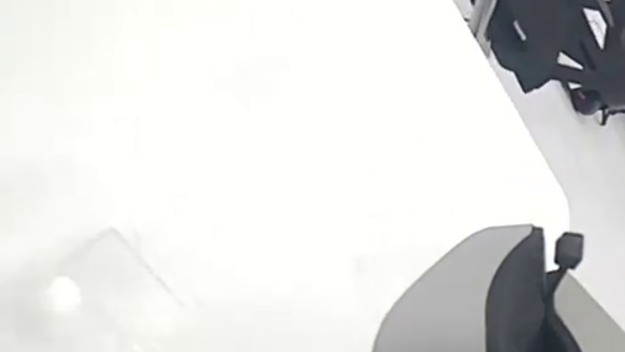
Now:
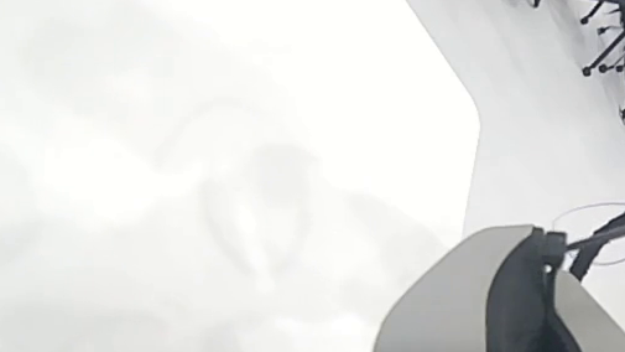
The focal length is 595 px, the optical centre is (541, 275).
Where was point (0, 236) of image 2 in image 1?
[212, 259]
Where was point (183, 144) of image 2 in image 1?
[344, 204]
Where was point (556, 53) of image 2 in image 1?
[621, 167]
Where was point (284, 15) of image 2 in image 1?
[421, 108]
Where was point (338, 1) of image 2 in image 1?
[462, 101]
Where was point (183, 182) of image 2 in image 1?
[342, 235]
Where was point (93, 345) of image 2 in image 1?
out of view
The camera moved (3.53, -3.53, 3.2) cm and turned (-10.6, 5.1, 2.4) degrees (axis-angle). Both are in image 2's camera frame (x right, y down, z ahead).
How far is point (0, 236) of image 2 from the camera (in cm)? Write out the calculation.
Same point in image 1: (212, 259)
Lens distortion: too large to triangulate
Depth by eye ≈ 23.3 cm
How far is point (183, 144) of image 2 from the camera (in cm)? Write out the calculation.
Same point in image 1: (344, 204)
Lens distortion: too large to triangulate
Depth by eye ≈ 32.2 cm
